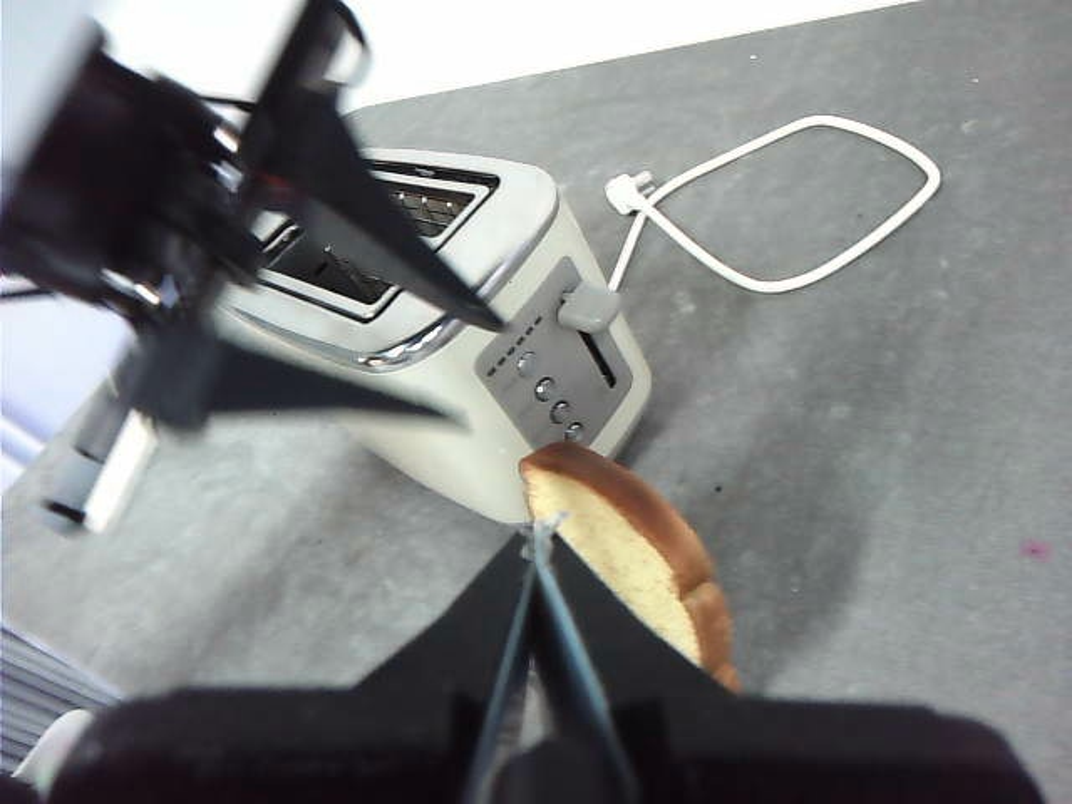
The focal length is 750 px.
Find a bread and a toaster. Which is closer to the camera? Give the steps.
Bread: pixel (623, 528), depth ~ 30.7 cm
Toaster: pixel (526, 386), depth ~ 40.1 cm
Compare the depths: 30.7 < 40.1
Answer: bread
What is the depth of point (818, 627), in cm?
37.7
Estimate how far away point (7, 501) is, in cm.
81.8
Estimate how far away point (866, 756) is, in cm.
5.4
